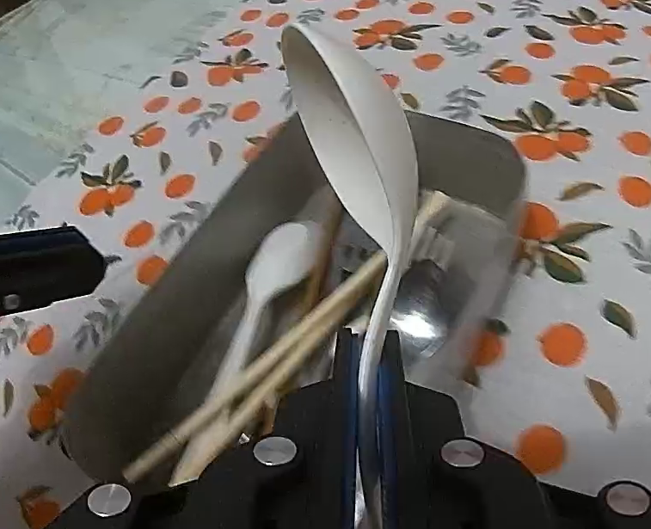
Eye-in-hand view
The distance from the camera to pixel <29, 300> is fifteen centimetres.
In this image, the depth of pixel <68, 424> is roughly nineteen centimetres.
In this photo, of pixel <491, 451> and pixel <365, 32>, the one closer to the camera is pixel <491, 451>.
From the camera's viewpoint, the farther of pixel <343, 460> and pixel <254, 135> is pixel <254, 135>.
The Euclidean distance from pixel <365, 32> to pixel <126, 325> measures thirty centimetres.
